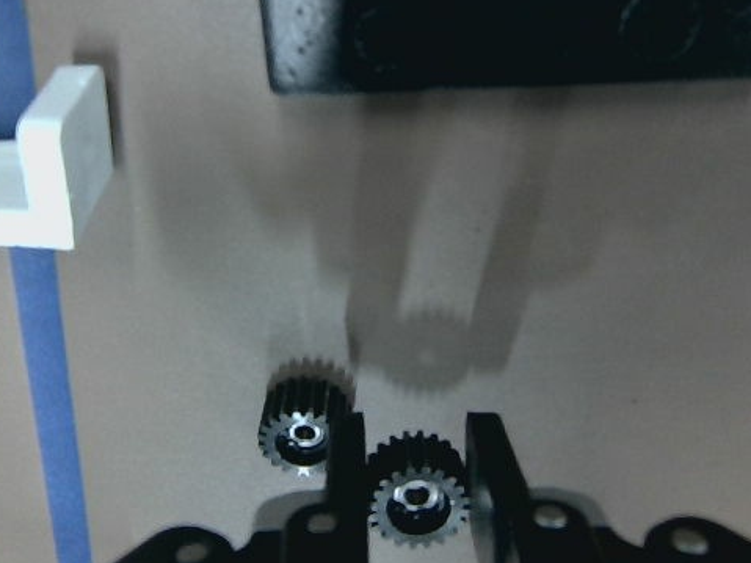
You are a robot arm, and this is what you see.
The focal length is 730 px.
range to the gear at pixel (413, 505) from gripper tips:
13 mm
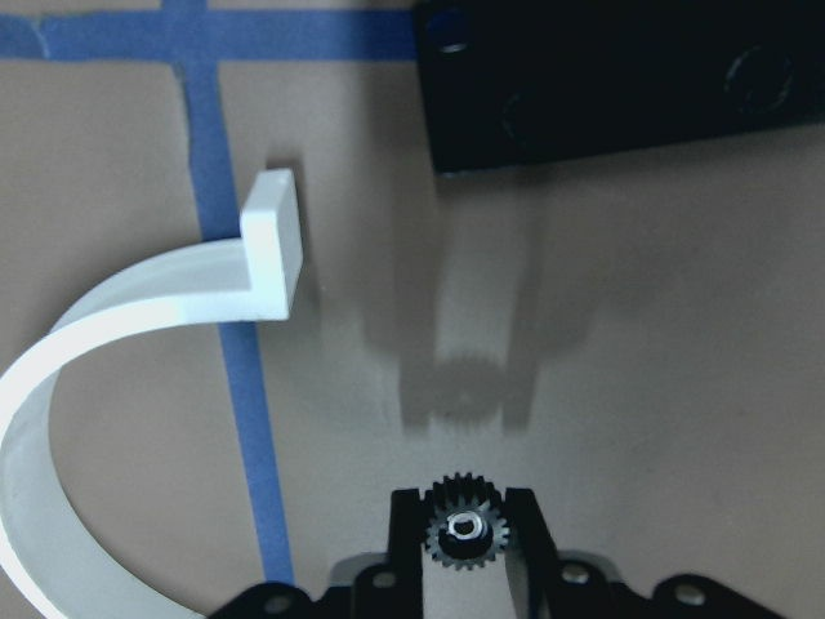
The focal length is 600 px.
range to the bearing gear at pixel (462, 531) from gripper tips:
5 mm
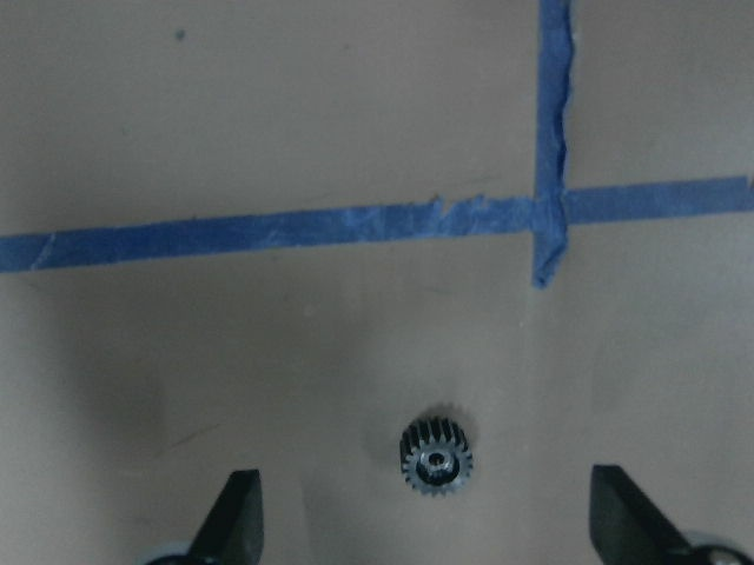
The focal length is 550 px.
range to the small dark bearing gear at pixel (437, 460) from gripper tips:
11 mm
